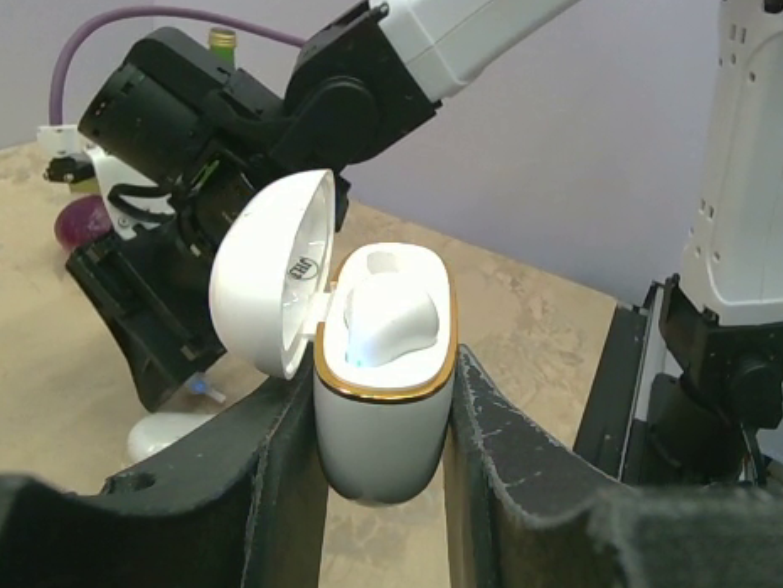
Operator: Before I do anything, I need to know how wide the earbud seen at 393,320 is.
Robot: It measures about 1.5 centimeters.
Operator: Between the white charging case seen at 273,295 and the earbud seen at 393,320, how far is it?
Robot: Around 1.8 centimeters.
